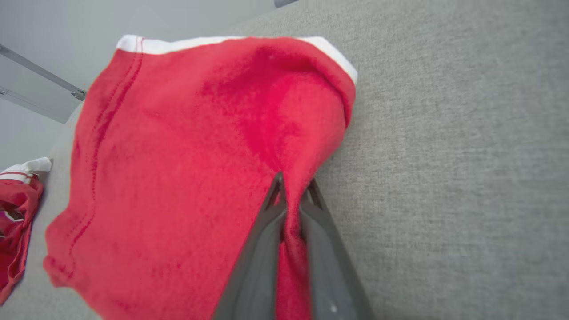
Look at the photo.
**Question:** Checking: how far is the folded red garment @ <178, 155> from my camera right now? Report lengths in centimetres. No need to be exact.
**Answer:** 14 cm

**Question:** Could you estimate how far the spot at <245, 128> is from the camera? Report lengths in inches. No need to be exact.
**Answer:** 5 in

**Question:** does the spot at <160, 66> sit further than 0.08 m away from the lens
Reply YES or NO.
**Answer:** YES

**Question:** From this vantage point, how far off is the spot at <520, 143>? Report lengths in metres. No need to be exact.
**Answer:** 0.09 m

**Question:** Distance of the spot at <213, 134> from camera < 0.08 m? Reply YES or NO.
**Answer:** NO

